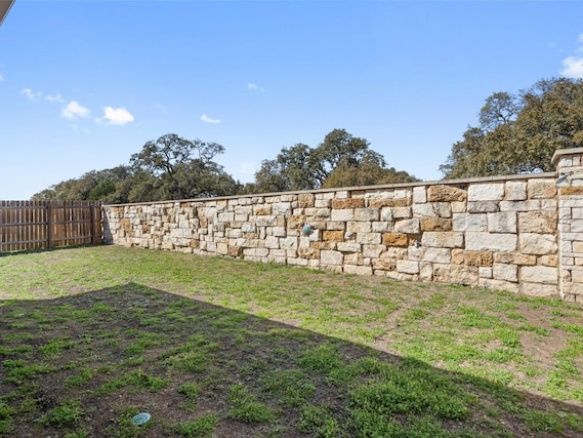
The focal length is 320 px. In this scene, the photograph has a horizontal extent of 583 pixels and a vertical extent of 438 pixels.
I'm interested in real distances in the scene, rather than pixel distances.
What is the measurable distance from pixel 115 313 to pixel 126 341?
1066 millimetres

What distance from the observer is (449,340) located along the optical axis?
118 inches

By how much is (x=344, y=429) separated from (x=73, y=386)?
6.24ft

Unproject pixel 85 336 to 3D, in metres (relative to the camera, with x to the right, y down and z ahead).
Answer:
(-2.06, 1.18, 3.17)

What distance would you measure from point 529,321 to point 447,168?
77.0 feet

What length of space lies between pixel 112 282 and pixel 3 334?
2468mm

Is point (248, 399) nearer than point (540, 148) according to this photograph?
Yes

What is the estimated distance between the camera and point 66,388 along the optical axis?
7.28ft

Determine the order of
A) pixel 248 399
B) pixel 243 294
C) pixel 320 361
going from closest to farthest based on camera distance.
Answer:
pixel 248 399 < pixel 320 361 < pixel 243 294

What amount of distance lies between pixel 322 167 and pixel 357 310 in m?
25.7

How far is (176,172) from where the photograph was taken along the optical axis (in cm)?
2686

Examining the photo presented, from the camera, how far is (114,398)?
82.5 inches

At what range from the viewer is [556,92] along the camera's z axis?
55.3ft

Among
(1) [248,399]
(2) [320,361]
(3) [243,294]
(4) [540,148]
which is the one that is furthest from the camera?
(4) [540,148]

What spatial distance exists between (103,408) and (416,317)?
3094 mm

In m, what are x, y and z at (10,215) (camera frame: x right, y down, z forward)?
(-9.12, -0.10, 10.30)

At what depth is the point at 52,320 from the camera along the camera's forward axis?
3.66 meters

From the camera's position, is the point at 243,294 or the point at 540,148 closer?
the point at 243,294

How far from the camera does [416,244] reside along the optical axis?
206 inches

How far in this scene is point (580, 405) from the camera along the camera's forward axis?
2.01 m

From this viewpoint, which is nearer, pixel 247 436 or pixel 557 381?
pixel 247 436

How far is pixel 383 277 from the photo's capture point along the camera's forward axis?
218 inches

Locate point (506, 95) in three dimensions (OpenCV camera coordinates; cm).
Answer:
(1451, -830, 2121)
